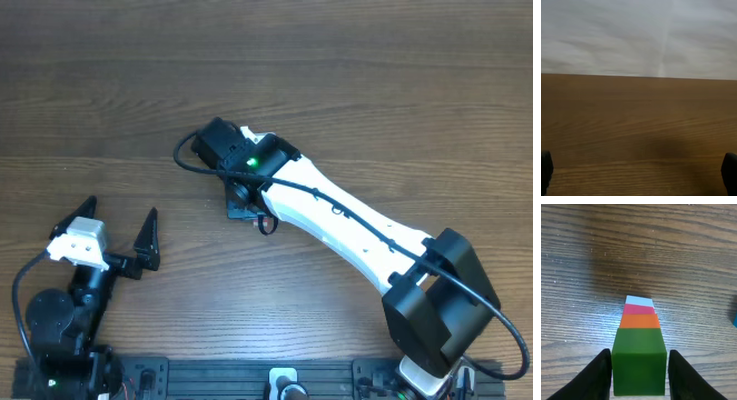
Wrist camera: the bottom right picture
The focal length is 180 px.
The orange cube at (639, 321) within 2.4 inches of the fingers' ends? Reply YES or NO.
YES

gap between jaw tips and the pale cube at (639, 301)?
Distance is 7 centimetres.

